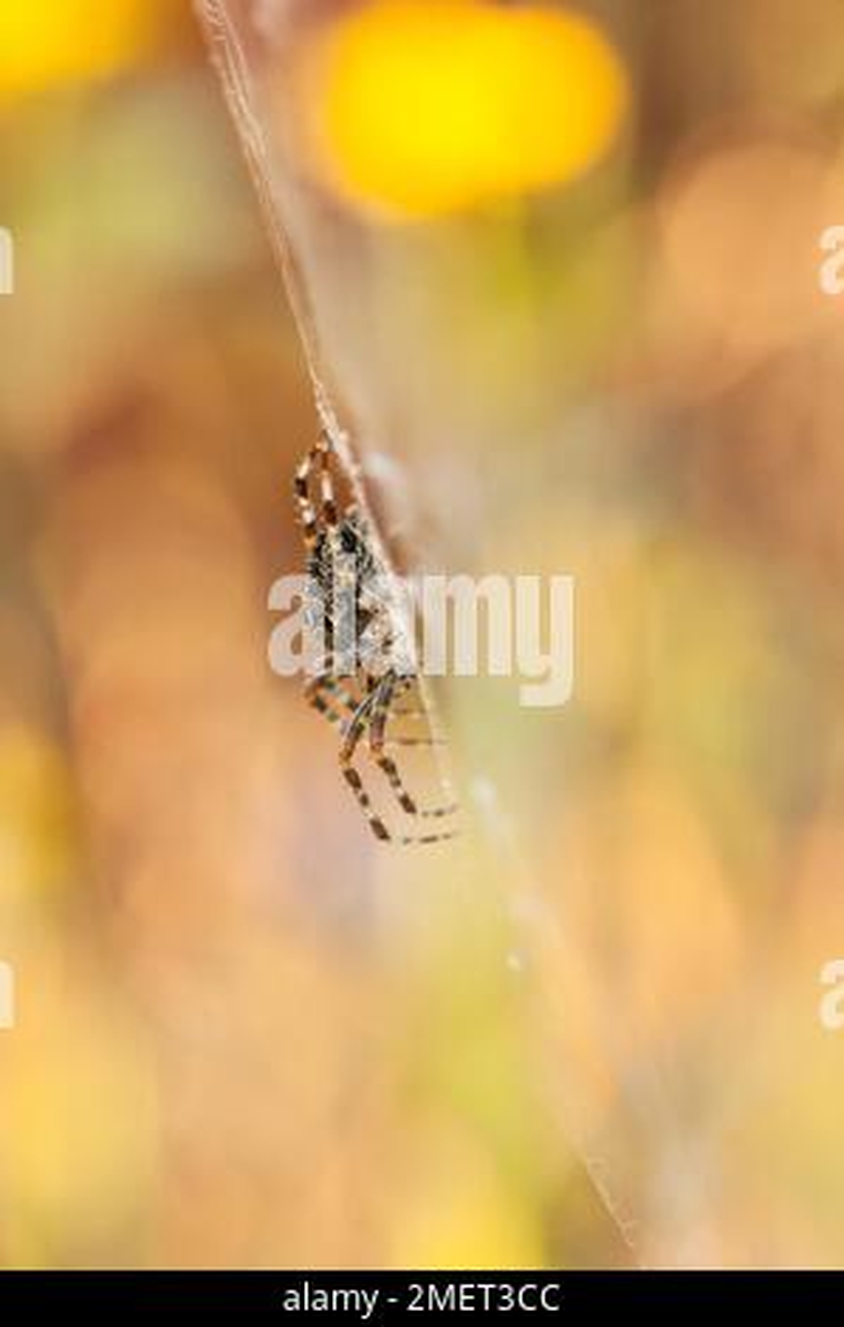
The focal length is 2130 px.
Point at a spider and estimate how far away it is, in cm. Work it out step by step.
Pixel: (365, 645)
Opposite edges: (320, 433), (405, 842)
Apparent size = √((405 - 320)² + (842 - 433)²) = 418 px
Physical size ≈ 2.5 cm
Distance from the camera = focal length × physical size / apparent size = 2130 × 2.5 / 418 = 12.7 cm
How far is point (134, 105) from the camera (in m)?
0.124
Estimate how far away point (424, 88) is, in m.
0.119
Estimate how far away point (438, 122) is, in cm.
11.9
